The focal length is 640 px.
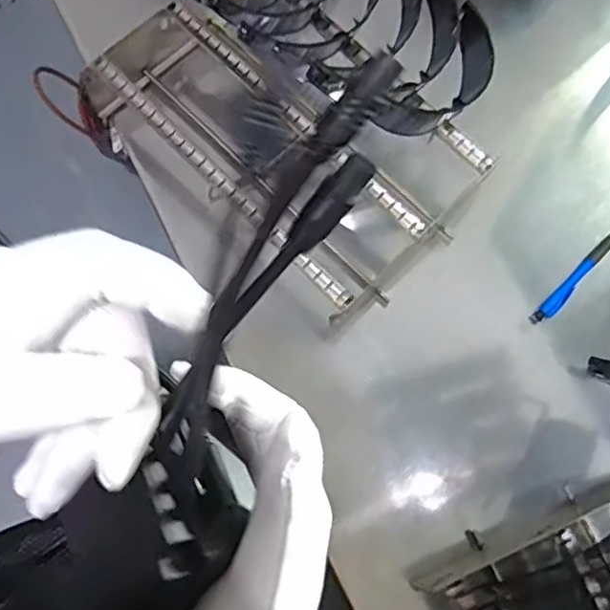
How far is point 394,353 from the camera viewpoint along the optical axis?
119.1 centimetres

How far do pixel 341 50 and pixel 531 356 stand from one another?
697mm

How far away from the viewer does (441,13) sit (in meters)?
0.546

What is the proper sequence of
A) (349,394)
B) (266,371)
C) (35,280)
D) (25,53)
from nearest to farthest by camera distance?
(35,280)
(266,371)
(349,394)
(25,53)

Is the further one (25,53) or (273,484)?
(25,53)

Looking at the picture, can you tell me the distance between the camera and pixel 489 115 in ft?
3.546

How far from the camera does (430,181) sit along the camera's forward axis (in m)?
0.723

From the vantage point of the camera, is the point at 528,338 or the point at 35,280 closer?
the point at 35,280

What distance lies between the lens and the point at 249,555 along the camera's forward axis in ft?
0.762

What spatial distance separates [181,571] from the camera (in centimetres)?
22.7

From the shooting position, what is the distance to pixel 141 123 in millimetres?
609

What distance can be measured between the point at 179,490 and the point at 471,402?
3.207 ft

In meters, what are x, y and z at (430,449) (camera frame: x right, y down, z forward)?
(0.229, 0.264, 1.163)

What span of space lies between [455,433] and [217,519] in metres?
0.970

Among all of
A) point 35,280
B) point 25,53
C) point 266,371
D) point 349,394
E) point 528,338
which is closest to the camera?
point 35,280

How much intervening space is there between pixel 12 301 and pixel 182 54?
1.529 ft

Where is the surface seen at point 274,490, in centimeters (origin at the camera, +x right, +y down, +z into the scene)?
(-1.1, 6.8, 23.1)

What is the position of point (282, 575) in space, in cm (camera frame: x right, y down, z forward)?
(-0.8, 9.7, 22.8)

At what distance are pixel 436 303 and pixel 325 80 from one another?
69.2 centimetres

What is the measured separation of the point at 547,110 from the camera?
3.479ft

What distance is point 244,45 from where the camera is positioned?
1.929 ft

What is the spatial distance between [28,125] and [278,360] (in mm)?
1184

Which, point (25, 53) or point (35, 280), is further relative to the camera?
point (25, 53)
